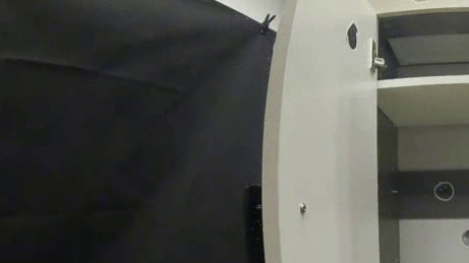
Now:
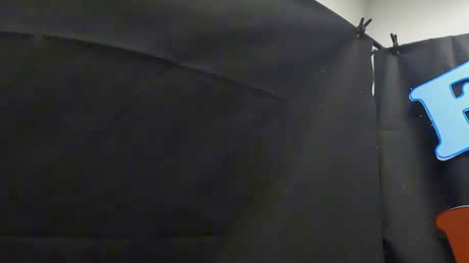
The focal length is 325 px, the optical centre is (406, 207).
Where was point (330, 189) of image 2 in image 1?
[226, 169]
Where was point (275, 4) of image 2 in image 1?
[185, 10]
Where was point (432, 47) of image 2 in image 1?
hidden
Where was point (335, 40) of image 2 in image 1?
[238, 37]
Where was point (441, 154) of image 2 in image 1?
hidden
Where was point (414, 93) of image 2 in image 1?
hidden
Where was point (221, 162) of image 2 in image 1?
[135, 151]
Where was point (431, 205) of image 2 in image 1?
hidden
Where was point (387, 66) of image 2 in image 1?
hidden
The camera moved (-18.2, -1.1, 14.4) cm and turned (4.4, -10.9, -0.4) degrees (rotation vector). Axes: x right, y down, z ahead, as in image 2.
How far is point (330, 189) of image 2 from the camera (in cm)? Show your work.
Match in image 1: (226, 169)
Lens distortion: too large to triangulate
Depth: about 91.7 cm
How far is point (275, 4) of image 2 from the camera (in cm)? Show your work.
Match in image 1: (185, 10)
Lens distortion: too large to triangulate
Depth: about 68.0 cm
